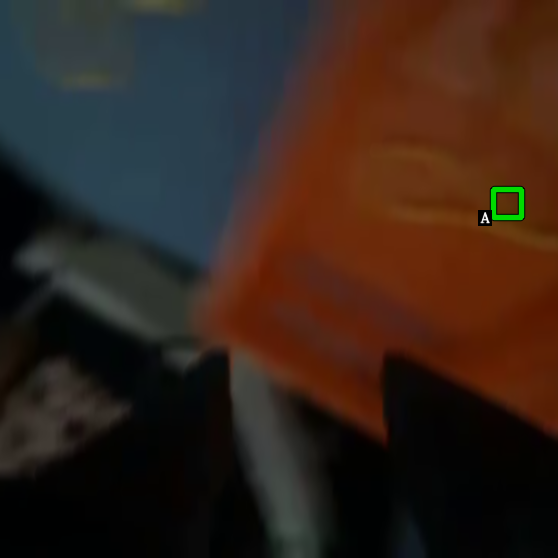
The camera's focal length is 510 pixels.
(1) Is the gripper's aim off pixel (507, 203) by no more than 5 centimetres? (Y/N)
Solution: N.
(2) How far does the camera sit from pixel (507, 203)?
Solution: Approx. 16.2 centimetres.
